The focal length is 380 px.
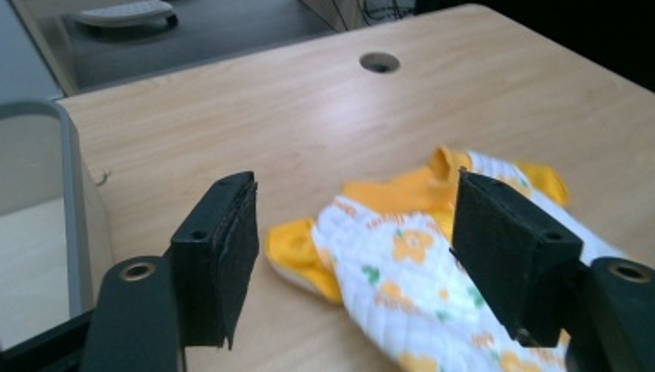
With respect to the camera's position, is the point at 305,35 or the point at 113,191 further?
the point at 305,35

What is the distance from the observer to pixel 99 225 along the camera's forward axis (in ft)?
0.798

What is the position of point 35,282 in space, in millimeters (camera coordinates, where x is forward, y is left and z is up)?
(249, 199, -66)

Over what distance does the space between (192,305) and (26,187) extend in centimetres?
29.0

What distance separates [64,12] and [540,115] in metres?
1.282

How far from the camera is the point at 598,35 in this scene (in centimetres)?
86.0

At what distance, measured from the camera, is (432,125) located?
0.379 metres

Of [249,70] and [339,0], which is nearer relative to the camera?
[249,70]

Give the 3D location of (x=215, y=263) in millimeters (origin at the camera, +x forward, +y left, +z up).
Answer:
(69, 21, -14)

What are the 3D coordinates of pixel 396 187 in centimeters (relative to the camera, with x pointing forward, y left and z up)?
(30.2, -5.5, -0.1)

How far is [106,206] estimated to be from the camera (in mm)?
294

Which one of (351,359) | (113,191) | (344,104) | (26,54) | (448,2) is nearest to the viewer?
(351,359)

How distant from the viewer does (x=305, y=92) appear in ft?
1.336

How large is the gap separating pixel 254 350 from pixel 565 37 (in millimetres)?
1053

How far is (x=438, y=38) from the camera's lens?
19.72 inches

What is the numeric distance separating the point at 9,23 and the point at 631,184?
4.490ft

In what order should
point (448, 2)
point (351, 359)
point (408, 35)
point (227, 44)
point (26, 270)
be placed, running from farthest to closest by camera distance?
point (227, 44), point (448, 2), point (408, 35), point (26, 270), point (351, 359)

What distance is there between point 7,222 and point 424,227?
0.314 m

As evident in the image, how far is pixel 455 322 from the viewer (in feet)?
0.733

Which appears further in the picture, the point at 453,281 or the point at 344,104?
the point at 344,104

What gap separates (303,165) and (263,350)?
160mm

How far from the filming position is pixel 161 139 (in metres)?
0.348

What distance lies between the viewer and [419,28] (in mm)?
519
